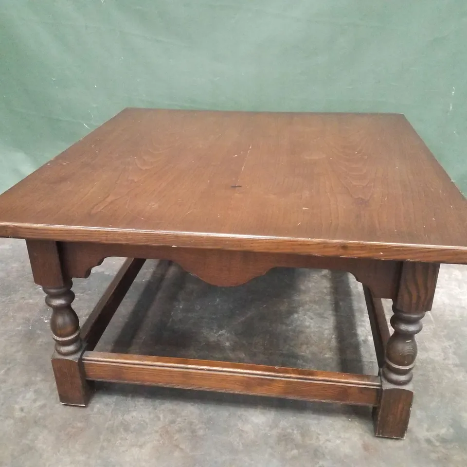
(1) How far is the table leg block foot located at (x=393, y=411) from me, looking through this camera?
[1] 9 feet
[2] 19 feet
[3] 5 feet
Solution: 3
(2) What depth would a depth sensor at the camera report for the spot at (x=37, y=313)?
[1] 10 feet
[2] 6 feet
Solution: 2
(3) What's the range from the camera to the wooden stretcher rail located at (x=233, y=378)?
[1] 5 feet
[2] 1 foot
[3] 2 feet
Solution: 1
(4) The turned table leg located at (x=404, y=347) — depth?
[1] 3 feet
[2] 4 feet
Solution: 2
(5) Camera-to-spot at (x=284, y=215) range?
[1] 8 feet
[2] 4 feet
Solution: 2
(6) Is the spot at (x=272, y=384) out past 9.5 feet from the camera?
[1] Yes
[2] No
Solution: 2
(7) Determine the distance from the wooden stretcher rail located at (x=233, y=378) to the table leg block foot located at (x=393, y=411). Roughly is fine.
Solution: 1 foot.
